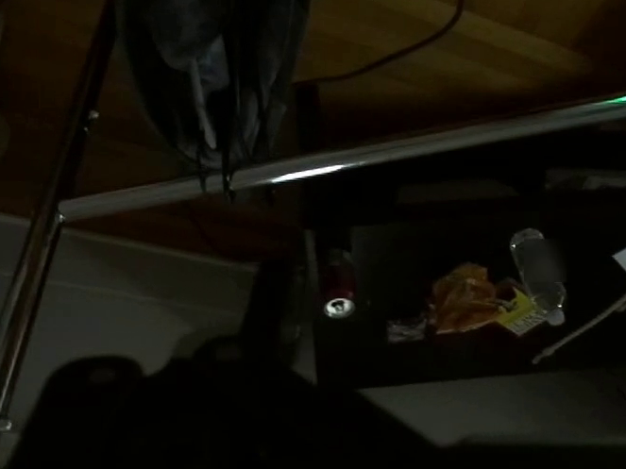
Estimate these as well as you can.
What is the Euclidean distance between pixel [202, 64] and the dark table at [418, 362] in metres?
about 1.03 metres
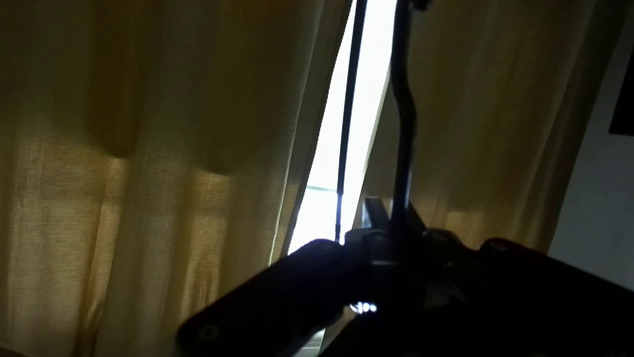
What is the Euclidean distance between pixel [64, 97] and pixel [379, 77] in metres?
about 0.80 metres
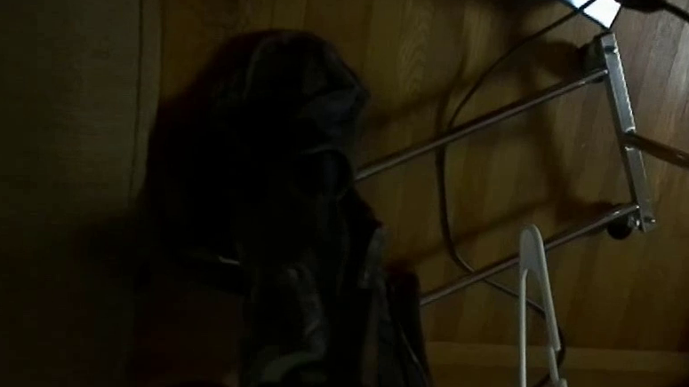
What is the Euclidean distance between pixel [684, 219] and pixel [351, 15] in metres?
about 0.77 metres
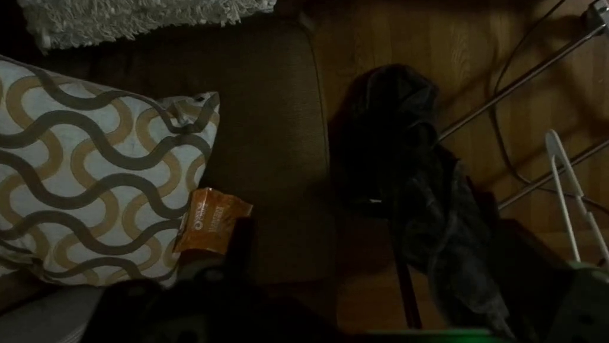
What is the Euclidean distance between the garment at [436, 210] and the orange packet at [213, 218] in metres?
about 0.44 metres
